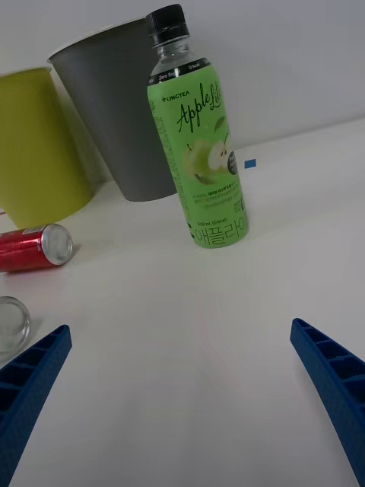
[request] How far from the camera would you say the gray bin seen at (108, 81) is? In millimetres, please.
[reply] It's roughly 379 mm from the lens.
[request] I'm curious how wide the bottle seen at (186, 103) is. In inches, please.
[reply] It's about 2.3 in across.
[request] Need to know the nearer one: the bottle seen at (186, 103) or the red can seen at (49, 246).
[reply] The bottle is the nearer one.
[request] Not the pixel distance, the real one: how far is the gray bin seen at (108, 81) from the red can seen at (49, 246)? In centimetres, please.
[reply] 22.1 cm
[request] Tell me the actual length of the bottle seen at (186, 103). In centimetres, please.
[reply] It measures roughly 20.4 cm.
